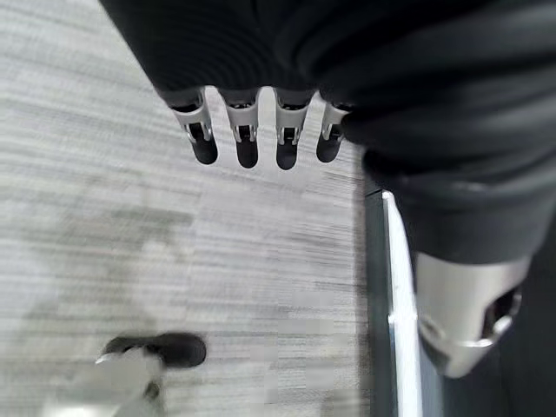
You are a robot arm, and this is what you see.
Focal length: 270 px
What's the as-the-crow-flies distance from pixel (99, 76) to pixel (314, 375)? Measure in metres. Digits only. 0.838
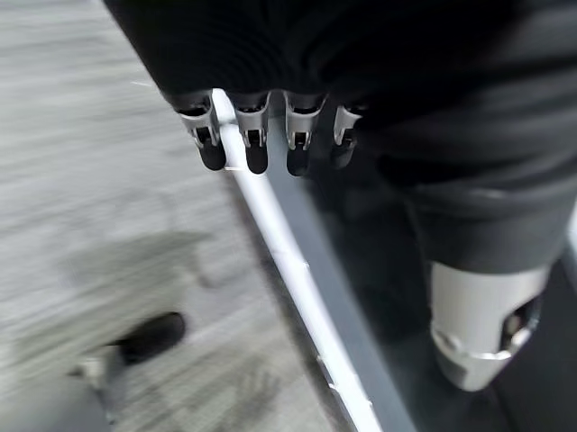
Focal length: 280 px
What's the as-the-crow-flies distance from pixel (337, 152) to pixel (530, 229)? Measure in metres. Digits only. 0.115
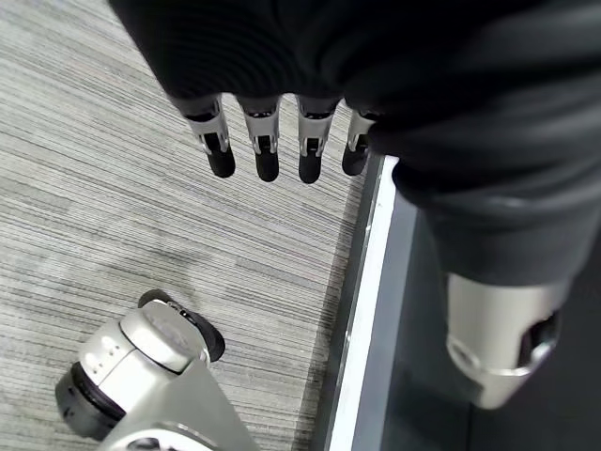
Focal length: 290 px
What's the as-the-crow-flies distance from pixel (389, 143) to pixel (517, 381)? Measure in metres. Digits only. 0.073
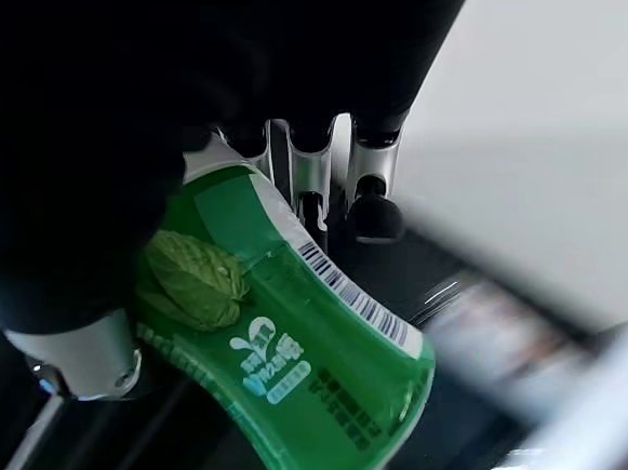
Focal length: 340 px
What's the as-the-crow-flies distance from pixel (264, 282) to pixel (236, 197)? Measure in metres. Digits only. 0.024
